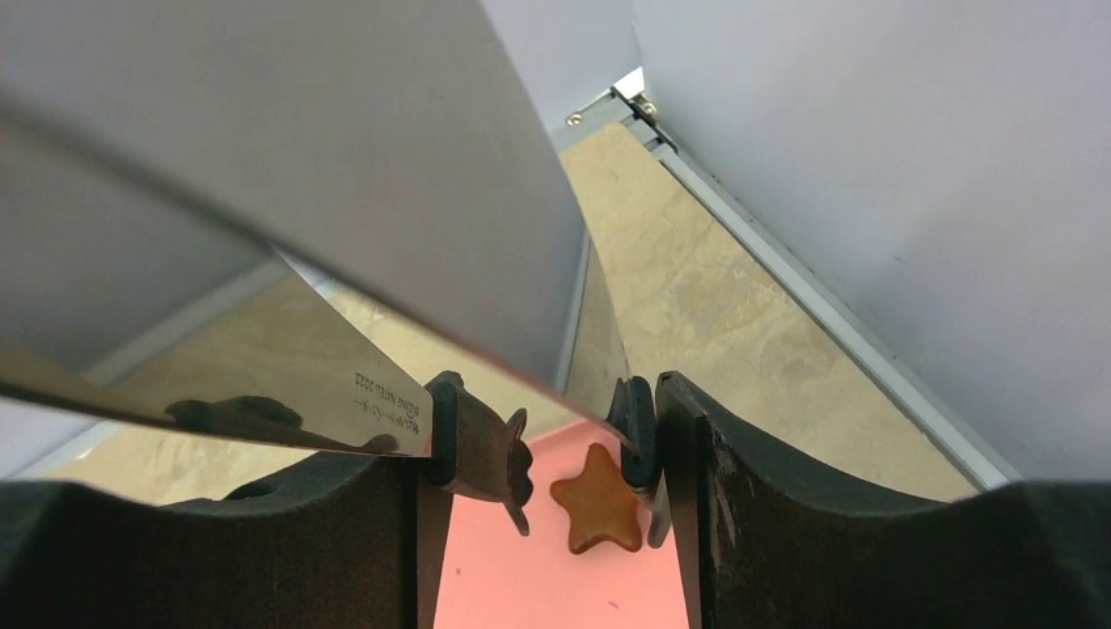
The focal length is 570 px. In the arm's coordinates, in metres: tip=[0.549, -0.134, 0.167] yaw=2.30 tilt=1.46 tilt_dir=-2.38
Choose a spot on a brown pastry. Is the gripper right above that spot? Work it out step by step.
Brown pastry: pixel (595, 497)
Going straight down, the gripper lands at: (640, 506)
Gap right in the picture ≈ -0.021 m
Gap up in the picture ≈ 0.005 m
Picture right, in the arm's axes = (cos(yaw), sin(yaw)) = (cos(2.30), sin(2.30)) = (-0.666, 0.746)
Picture up, in the arm's axes = (-sin(yaw), cos(yaw)) = (-0.746, -0.666)
Move = gap right · picture right + gap up · picture up = -0.021 · (-0.666, 0.746) + 0.005 · (-0.746, -0.666) = (0.010, -0.019) m
Target = tip + move = (0.549, -0.134) + (0.010, -0.019) = (0.559, -0.153) m
Length of the move = √(0.010² + (-0.019)²) = 0.021 m
Lined up (within 0.02 m)? 0.021 ≥ 0.02, so no
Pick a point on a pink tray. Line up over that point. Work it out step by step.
Pink tray: pixel (519, 583)
Going straight down, the gripper lands at: (640, 506)
Gap right in the picture ≈ -0.059 m
Gap up in the picture ≈ -0.029 m
Picture right, in the arm's axes = (cos(yaw), sin(yaw)) = (cos(2.30), sin(2.30)) = (-0.666, 0.746)
Picture up, in the arm's axes = (-sin(yaw), cos(yaw)) = (-0.746, -0.666)
Move = gap right · picture right + gap up · picture up = -0.059 · (-0.666, 0.746) + (-0.029) · (-0.746, -0.666) = (0.061, -0.025) m
Target = tip + move = (0.549, -0.134) + (0.061, -0.025) = (0.610, -0.159) m
Length of the move = √(0.061² + (-0.025)²) = 0.066 m
Lined up before the move (within 0.02 m)? 0.066 ≥ 0.02, so no
